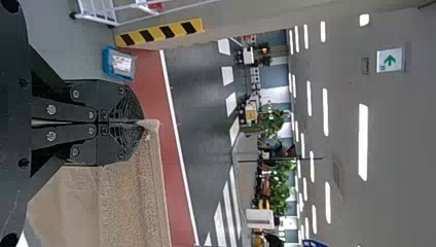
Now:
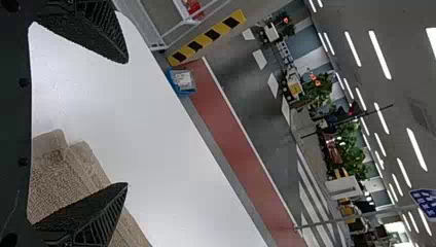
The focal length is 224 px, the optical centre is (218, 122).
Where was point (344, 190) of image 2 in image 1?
[260, 222]
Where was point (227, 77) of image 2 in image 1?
[182, 80]
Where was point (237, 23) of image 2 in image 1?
[194, 30]
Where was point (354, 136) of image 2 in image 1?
[287, 174]
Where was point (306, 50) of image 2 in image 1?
[275, 84]
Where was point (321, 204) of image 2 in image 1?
[234, 229]
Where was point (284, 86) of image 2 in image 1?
[241, 109]
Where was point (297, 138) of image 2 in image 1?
[235, 161]
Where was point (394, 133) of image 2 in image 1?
[317, 183]
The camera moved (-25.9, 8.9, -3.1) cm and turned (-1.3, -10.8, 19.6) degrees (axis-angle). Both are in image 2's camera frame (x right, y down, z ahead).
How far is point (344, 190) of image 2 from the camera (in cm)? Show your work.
Same point in image 1: (260, 222)
Lens distortion: small
Corrected for the turn = (260, 222) rotated by (1.3, 10.8, -19.6) degrees = (338, 194)
Parallax in x = 338 - 344 = -6 px, too small to triangulate
Depth by eye ≈ 682.6 cm
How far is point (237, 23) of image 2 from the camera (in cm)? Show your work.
Same point in image 1: (194, 30)
Lens distortion: small
Corrected for the turn = (194, 30) rotated by (1.3, 10.8, -19.6) degrees = (205, 32)
Parallax in x = 205 - 237 = -32 px
Pixels from centre = 205 - 218 = -13 px
Depth = (focal length * move right - pixels from centre * move ahead) / parallax = (224 * (-25.9) - (-13) * (-3.1)) / (-32) = (-5801.6 - 40.3) / (-32) = -5841.9 / (-32) = 182.6 cm
